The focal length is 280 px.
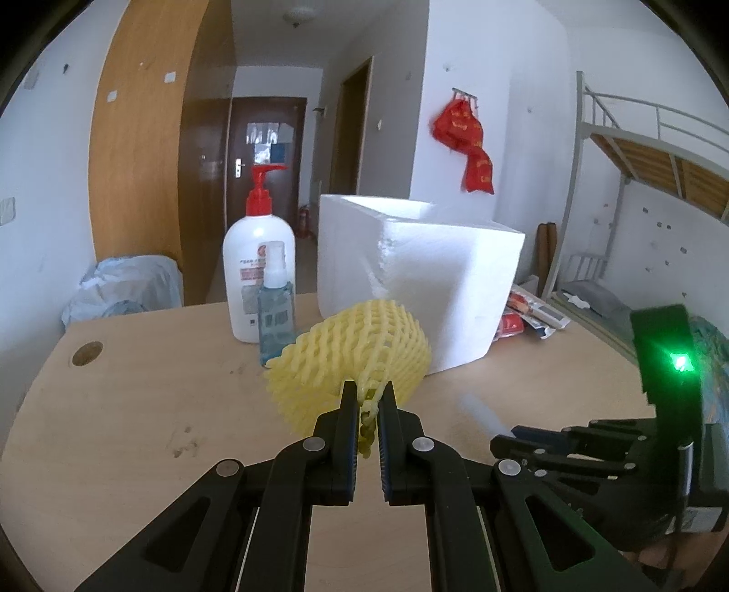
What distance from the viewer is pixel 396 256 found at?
0.198 meters

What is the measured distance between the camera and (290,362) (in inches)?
5.32

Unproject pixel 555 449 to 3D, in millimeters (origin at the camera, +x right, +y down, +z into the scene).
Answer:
(127, 89, 141)

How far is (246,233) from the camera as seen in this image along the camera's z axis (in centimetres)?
24.7

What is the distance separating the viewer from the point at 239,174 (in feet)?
10.064

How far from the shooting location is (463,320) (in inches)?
10.47

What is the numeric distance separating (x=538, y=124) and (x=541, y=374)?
7.328 ft

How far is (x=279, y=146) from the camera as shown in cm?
308.6

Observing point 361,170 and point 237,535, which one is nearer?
point 237,535

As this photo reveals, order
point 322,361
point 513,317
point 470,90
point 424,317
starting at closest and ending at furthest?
point 322,361 → point 424,317 → point 513,317 → point 470,90

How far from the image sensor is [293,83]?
266.6 cm

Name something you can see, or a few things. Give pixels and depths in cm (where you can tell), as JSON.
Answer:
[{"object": "yellow foam fruit net", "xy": [356, 355]}, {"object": "small blue spray bottle", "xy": [276, 310], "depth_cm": 24.9}, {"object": "white pump bottle", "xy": [258, 269], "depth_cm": 26.6}, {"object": "wooden table", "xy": [137, 410], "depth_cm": 18.9}, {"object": "strip", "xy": [481, 410]}]

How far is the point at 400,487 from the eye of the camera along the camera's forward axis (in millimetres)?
66

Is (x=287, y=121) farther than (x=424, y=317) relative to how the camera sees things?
Yes

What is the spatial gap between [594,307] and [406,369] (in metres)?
1.672

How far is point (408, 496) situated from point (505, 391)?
25.1 centimetres

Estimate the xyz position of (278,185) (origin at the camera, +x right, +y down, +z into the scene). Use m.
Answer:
(-1.181, -1.769, 3.352)

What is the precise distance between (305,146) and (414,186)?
2.601 metres
